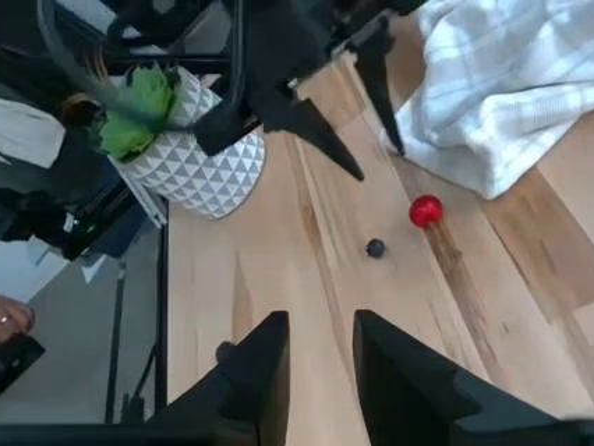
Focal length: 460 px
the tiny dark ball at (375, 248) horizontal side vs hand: Right
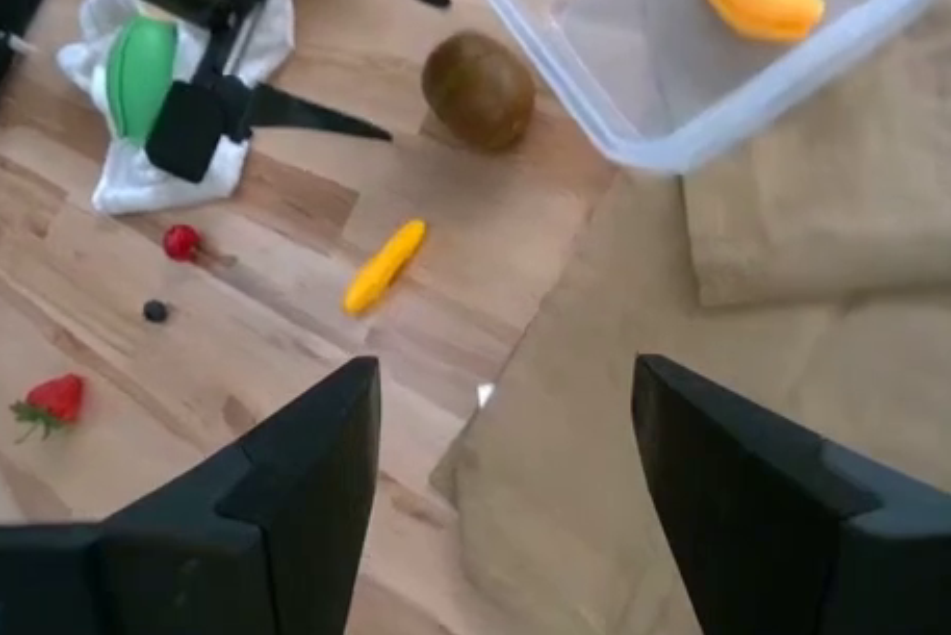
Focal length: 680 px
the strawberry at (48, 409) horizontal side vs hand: Left
